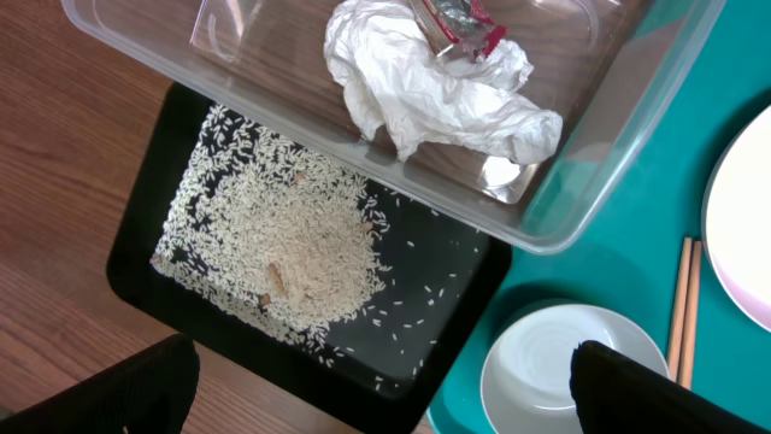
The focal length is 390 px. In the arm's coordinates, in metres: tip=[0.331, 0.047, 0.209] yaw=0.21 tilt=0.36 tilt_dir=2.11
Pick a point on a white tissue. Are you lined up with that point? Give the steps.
White tissue: pixel (448, 103)
Spot straight below the gripper: (420, 228)
Offset right in the picture ≈ 0.018 m
Offset up in the picture ≈ 0.086 m
Picture right, in the arm's axes = (cos(yaw), sin(yaw)) = (cos(0.21), sin(0.21)) = (0.978, 0.208)
Picture up, in the arm's axes = (-sin(yaw), cos(yaw)) = (-0.208, 0.978)
Move = offset right × picture right + offset up × picture up = 0.018 × (0.978, 0.208) + 0.086 × (-0.208, 0.978) = (0.000, 0.088) m
New position = tip + move = (0.331, 0.047) + (0.000, 0.088) = (0.331, 0.135) m
Distance to move = √(0.000² + 0.088²) = 0.088 m
Lined up (within 0.02 m)? 0.088 ≥ 0.02, so no
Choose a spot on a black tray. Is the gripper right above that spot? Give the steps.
Black tray: pixel (387, 410)
Spot straight below the gripper: (420, 228)
Offset right in the picture ≈ -0.024 m
Offset up in the picture ≈ -0.153 m
Picture right, in the arm's axes = (cos(yaw), sin(yaw)) = (cos(0.21), sin(0.21)) = (0.978, 0.208)
Picture up, in the arm's axes = (-sin(yaw), cos(yaw)) = (-0.208, 0.978)
Move = offset right × picture right + offset up × picture up = -0.024 × (0.978, 0.208) + (-0.153) × (-0.208, 0.978) = (0.008, -0.155) m
New position = tip + move = (0.331, 0.047) + (0.008, -0.155) = (0.339, -0.108) m
Distance to move = √(0.008² + (-0.155)²) = 0.155 m
Lined up (within 0.02 m)? 0.155 ≥ 0.02, so no
